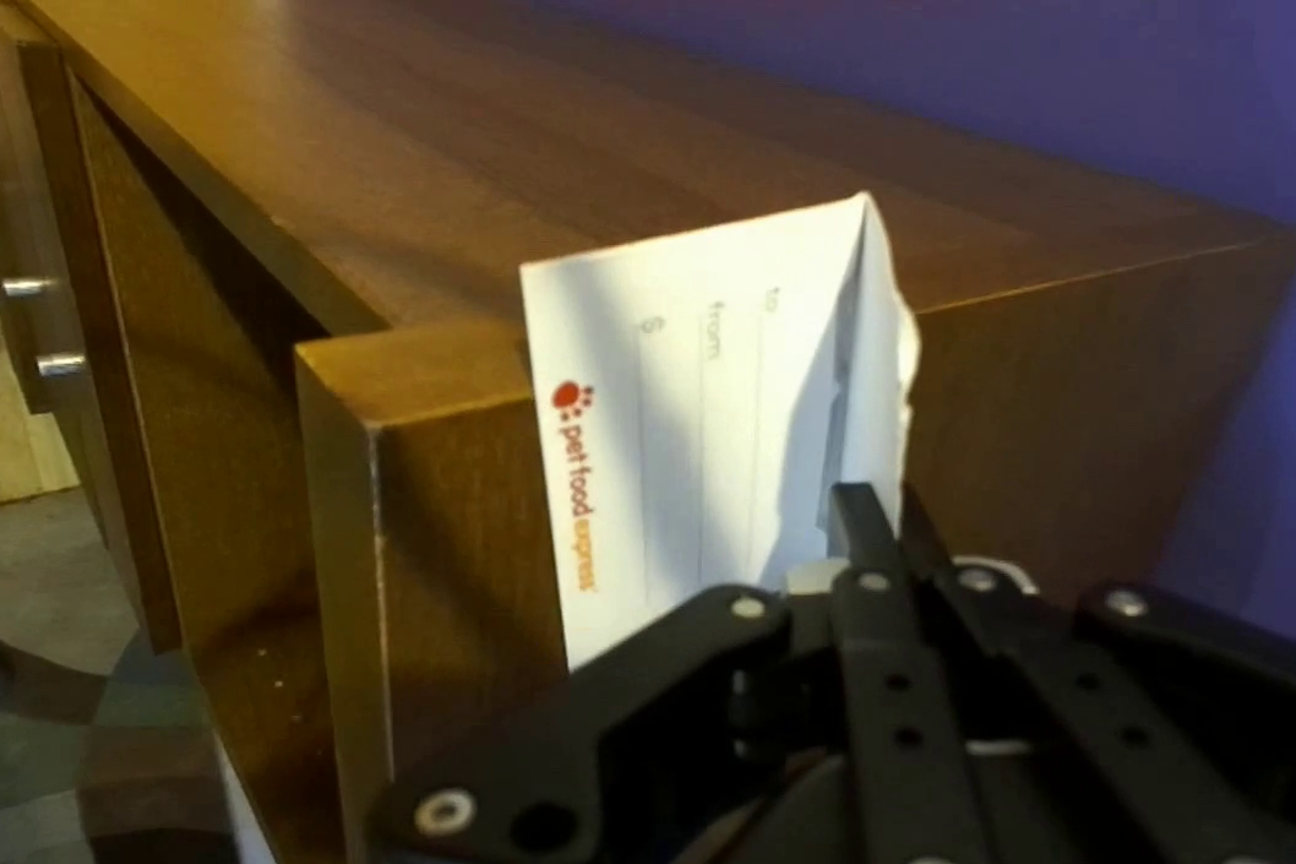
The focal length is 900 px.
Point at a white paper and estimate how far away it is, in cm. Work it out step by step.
Location: (725, 335)
Endpoints: (544, 467), (907, 390)
Size in the image = √((907 - 544)² + (467 - 390)²) = 371 px
Physical size ≈ 6.4 cm
Distance = focal length × physical size / size in the image = 900 × 6.4 / 371 = 15.5 cm
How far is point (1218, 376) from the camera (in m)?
0.386
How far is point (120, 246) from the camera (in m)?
0.439
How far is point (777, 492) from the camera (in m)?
0.173
